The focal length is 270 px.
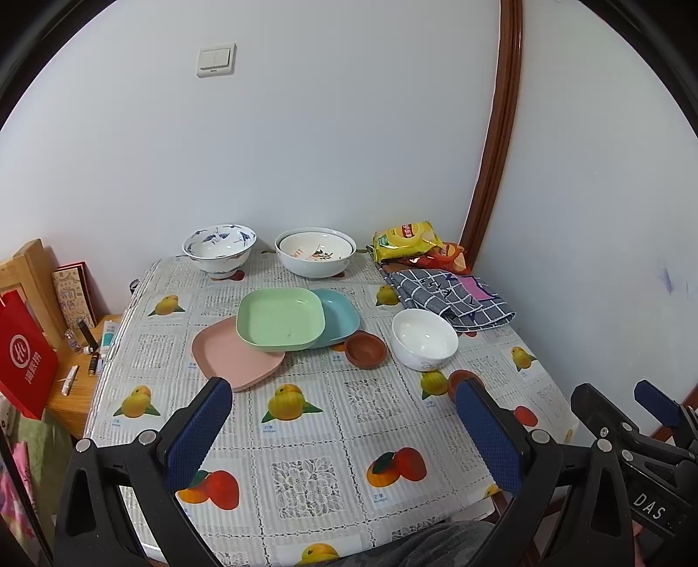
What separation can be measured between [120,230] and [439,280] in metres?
0.876

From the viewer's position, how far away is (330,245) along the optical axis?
2.304 feet

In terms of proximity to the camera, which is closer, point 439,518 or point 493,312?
point 439,518

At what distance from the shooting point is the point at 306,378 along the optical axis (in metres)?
0.405

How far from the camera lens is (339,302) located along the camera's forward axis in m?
0.540

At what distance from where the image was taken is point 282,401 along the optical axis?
36.5 centimetres

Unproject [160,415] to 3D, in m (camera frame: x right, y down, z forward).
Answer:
(-0.270, 0.164, 0.299)

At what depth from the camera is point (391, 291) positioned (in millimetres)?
620

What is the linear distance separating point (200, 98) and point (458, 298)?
2.567ft

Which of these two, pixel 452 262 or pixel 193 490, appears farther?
pixel 452 262

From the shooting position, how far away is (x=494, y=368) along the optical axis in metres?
0.462

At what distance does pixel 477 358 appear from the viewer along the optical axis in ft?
1.574

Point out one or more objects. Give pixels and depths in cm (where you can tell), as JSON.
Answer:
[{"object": "white bowl", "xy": [424, 338], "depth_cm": 48.1}, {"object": "blue-patterned bowl", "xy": [220, 249], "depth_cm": 62.9}, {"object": "brown saucer", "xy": [365, 349], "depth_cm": 45.7}, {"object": "red bag", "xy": [22, 362]}, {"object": "blue plate", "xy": [338, 316], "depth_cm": 52.1}, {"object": "green plate", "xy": [282, 319], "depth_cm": 45.0}]

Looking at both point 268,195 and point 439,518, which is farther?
point 268,195

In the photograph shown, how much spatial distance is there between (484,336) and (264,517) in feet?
1.760

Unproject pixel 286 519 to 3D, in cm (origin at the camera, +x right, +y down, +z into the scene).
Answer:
(-6.7, 25.0, 22.9)

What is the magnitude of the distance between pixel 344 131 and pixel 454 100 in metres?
0.350

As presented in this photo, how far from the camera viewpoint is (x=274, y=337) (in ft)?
1.375
